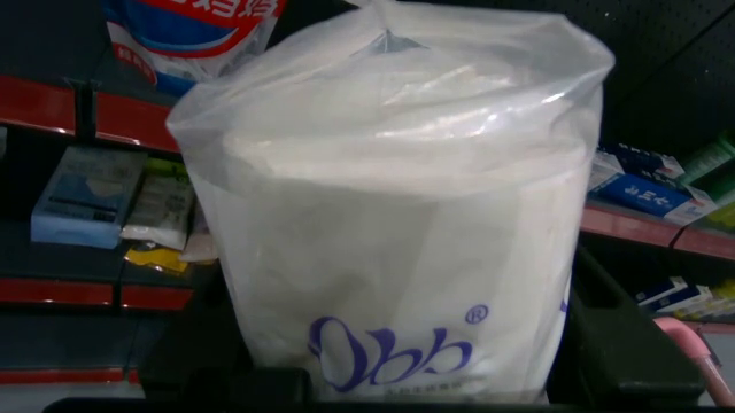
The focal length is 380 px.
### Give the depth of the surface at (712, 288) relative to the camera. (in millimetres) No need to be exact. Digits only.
1099

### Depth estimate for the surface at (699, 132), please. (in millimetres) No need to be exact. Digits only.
914

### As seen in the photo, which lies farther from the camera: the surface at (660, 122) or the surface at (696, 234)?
surface at (660, 122)

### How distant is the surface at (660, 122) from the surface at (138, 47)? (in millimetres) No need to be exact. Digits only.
1042

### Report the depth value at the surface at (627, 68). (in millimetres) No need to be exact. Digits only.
755

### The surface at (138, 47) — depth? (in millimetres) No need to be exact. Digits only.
327

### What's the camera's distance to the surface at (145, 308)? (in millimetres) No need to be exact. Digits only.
658

